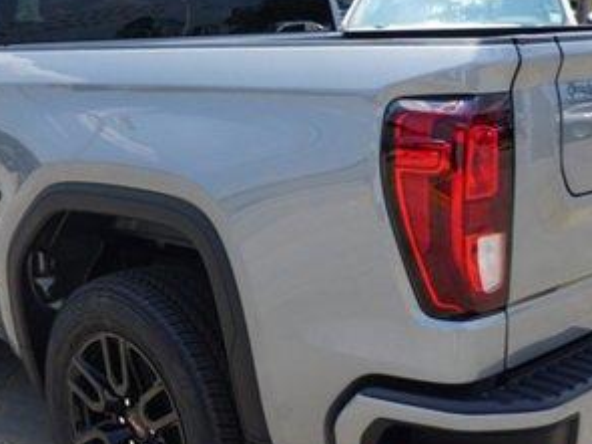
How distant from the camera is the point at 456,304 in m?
2.00

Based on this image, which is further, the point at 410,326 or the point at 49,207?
the point at 49,207

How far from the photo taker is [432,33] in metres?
3.14

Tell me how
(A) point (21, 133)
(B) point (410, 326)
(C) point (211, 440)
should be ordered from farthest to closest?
(A) point (21, 133)
(C) point (211, 440)
(B) point (410, 326)

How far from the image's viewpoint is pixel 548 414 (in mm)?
1980

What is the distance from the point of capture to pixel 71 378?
288 centimetres

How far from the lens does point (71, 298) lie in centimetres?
282

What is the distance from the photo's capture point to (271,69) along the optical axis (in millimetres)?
2222

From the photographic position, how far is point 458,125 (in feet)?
6.32

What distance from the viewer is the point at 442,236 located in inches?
77.6

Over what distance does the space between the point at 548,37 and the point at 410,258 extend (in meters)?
0.58

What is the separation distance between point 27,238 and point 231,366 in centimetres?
90

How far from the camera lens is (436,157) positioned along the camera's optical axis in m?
1.94

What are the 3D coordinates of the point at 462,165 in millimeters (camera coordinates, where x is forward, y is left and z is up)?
(1936, -328, 111)

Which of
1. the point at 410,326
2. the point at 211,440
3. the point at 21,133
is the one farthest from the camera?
the point at 21,133

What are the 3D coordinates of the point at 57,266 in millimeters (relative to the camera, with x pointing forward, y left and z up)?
(3129, 767, -142)

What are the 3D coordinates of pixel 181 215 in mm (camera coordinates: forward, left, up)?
(2378, 279, 15)

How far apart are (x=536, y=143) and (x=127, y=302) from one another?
1.15 meters

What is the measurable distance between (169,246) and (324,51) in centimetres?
91

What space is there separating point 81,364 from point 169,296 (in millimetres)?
453

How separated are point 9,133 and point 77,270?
0.50 metres

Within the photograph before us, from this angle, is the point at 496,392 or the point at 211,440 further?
the point at 211,440

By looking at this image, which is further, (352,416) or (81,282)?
(81,282)
